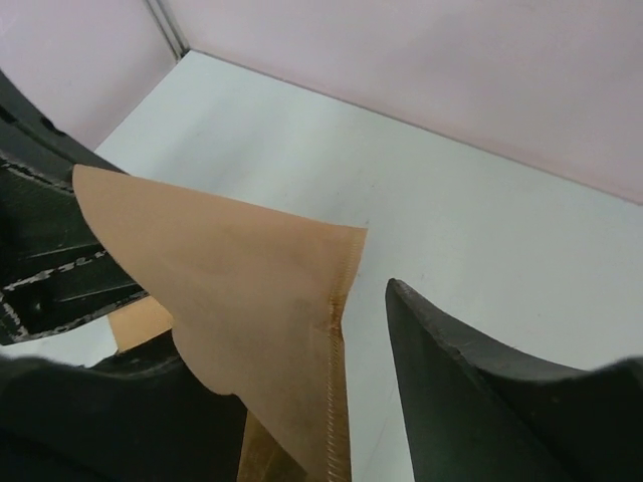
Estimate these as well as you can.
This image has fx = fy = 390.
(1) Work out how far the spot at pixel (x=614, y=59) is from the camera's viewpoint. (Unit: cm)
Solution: 41.7 centimeters
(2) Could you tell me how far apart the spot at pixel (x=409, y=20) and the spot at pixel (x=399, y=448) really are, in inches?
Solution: 20.7 inches
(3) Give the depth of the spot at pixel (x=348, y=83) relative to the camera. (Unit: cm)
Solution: 65.5 centimeters
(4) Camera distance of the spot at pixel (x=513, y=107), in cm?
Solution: 52.8 centimeters
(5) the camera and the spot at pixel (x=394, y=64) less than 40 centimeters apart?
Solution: no
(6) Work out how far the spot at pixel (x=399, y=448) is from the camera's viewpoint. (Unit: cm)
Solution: 45.3 centimeters
